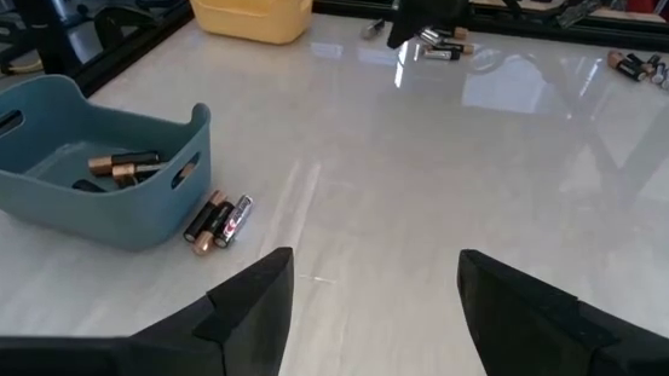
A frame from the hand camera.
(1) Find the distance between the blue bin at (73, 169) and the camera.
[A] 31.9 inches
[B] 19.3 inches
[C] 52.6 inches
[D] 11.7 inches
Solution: [D] 11.7 inches
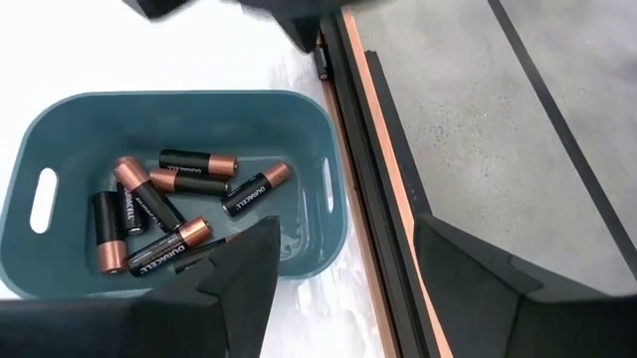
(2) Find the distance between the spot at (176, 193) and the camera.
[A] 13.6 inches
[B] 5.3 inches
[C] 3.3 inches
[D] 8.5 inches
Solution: [D] 8.5 inches
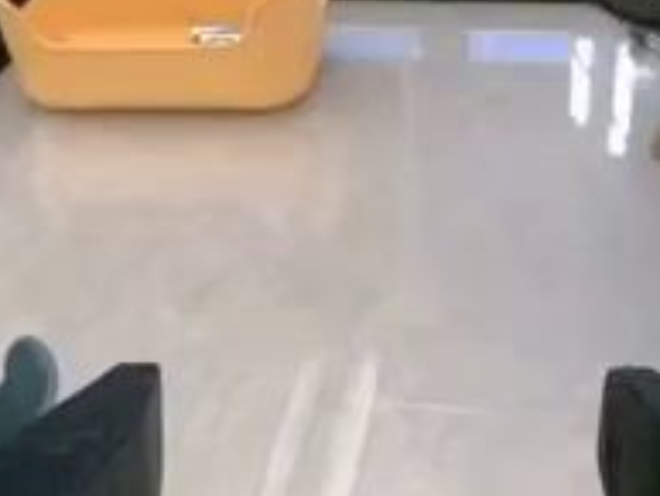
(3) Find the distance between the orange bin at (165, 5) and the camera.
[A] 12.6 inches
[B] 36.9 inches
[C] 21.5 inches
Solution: [C] 21.5 inches
